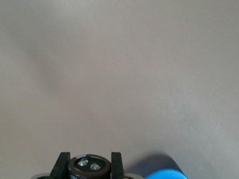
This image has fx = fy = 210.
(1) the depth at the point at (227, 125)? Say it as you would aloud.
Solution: thirty-five centimetres
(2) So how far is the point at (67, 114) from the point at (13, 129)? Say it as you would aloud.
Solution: ten centimetres
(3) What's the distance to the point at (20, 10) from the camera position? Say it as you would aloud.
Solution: thirty centimetres
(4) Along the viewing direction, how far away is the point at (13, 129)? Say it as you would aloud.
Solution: thirty-four centimetres
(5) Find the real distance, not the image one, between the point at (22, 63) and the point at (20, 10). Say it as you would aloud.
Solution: eight centimetres
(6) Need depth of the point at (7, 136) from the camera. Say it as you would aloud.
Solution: thirty-four centimetres
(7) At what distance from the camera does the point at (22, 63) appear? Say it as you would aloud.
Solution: thirty-two centimetres
